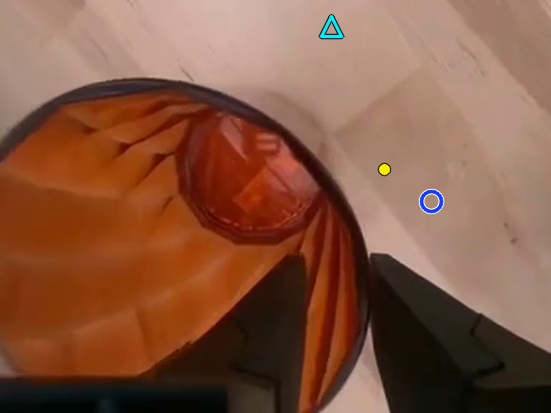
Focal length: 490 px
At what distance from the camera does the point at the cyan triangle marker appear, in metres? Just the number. 0.193
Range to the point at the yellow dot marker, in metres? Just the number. 0.208
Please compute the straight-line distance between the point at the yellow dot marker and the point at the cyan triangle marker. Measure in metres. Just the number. 0.063
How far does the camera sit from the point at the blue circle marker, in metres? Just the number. 0.209
